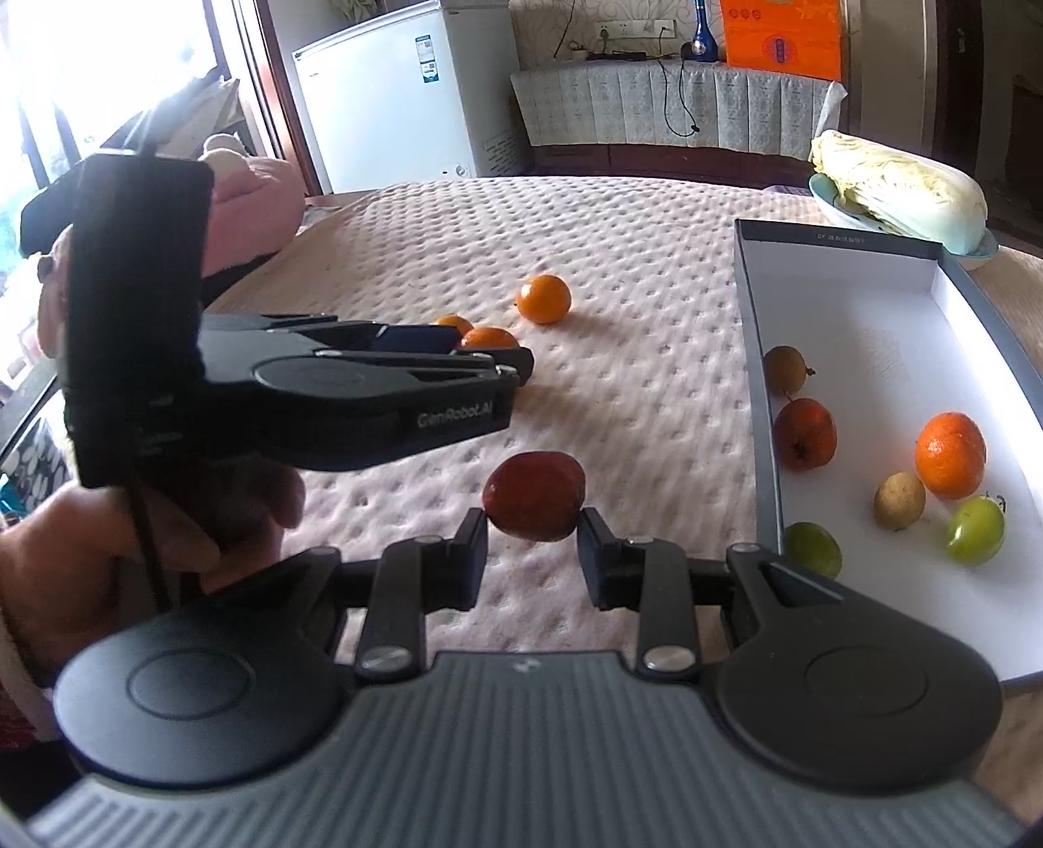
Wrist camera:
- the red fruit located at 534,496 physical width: 3.1 cm
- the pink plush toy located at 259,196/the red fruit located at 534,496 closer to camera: the red fruit
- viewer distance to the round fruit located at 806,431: 17.8 cm
